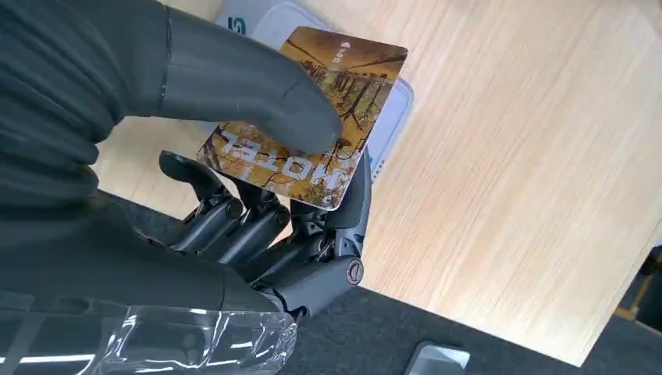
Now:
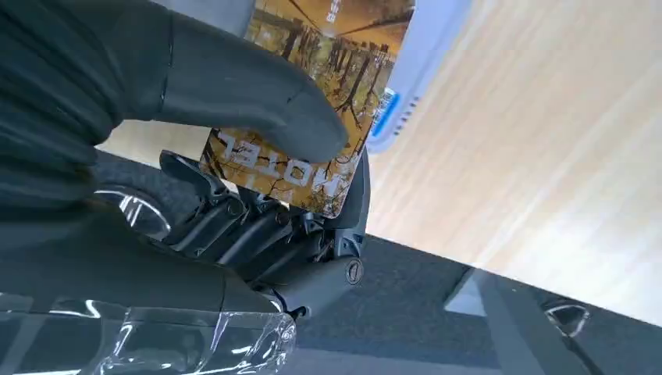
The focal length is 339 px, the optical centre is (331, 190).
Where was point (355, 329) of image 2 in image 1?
out of view
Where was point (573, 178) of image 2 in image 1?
[488, 228]
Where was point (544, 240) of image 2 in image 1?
[477, 282]
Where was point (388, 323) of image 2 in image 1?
out of view
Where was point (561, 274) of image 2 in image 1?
[494, 315]
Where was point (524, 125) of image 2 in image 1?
[451, 186]
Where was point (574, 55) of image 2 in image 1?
[474, 140]
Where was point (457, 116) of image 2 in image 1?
[406, 178]
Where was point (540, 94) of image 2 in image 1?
[458, 165]
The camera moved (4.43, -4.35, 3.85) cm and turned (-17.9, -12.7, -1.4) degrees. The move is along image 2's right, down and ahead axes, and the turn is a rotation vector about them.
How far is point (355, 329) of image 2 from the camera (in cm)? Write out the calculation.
In image 1: out of view, so can't triangulate
Depth ~ 147.0 cm
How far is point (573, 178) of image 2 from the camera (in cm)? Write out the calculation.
In image 1: (488, 228)
Lens distortion: small
Corrected for the turn = (488, 228) rotated by (17.9, 12.7, 1.4) degrees = (595, 124)
Shift in y = 124 - 178 = -54 px
Pixels from centre = 124 - 190 = -66 px
Depth = (focal length * move down - pixels from centre * move ahead) / shift = (339 * (-4.35) - (-66) * 3.85) / (-54) = (-1474.65 - (-254.1)) / (-54) = -1220.55 / (-54) = 22.6 cm
